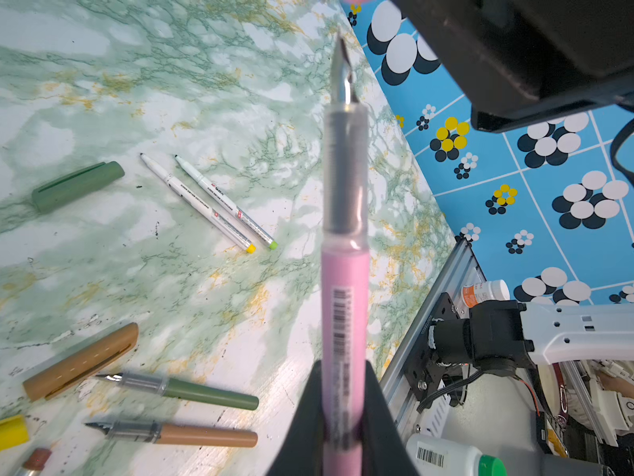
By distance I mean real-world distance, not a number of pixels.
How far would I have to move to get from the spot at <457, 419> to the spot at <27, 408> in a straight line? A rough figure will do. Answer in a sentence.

That's roughly 50 centimeters.

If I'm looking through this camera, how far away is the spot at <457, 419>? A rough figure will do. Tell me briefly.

Maybe 43 centimeters.

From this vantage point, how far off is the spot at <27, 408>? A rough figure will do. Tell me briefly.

Depth: 18 centimeters.

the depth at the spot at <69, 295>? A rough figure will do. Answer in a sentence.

The camera is 21 centimeters from the spot at <69, 295>.

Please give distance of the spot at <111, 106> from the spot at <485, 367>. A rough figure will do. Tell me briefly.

Around 51 centimeters.

